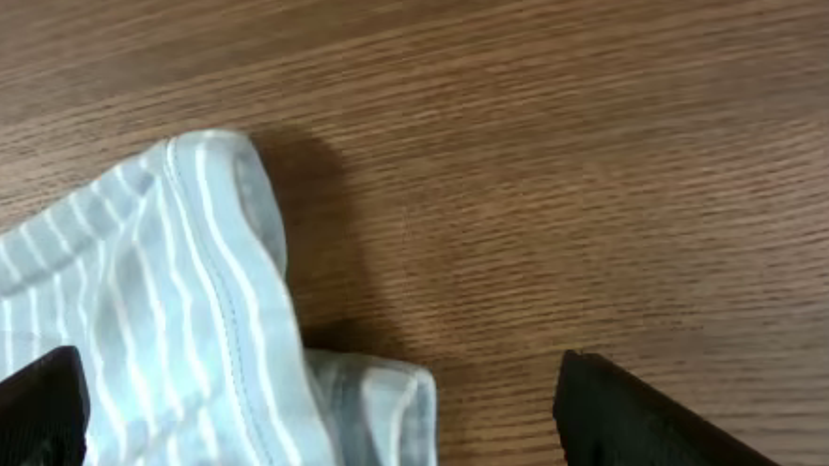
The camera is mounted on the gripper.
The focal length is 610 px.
the striped fabric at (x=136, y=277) left/right from fingers	left by 6 centimeters
distance from camera to the striped fabric	17 centimeters
